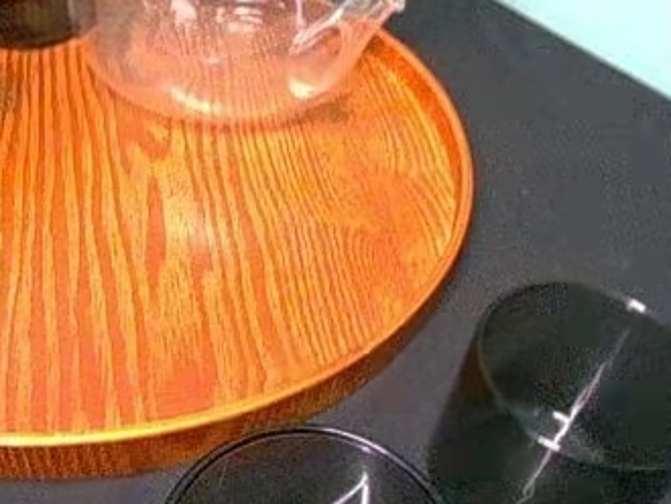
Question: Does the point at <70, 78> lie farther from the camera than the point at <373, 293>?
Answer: Yep.

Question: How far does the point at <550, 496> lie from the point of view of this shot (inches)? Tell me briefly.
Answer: The camera sees the point at <550, 496> at a depth of 8.1 inches.

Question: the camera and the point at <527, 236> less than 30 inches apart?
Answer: Yep.

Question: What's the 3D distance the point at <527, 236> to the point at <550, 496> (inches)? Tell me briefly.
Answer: The point at <527, 236> and the point at <550, 496> are 6.1 inches apart.

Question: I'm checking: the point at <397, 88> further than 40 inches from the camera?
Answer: Nope.

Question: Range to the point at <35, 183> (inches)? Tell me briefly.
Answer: The point at <35, 183> has a depth from the camera of 12.8 inches.

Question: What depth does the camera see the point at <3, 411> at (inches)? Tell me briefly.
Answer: Along the camera's viewing axis, the point at <3, 411> is 9.6 inches out.

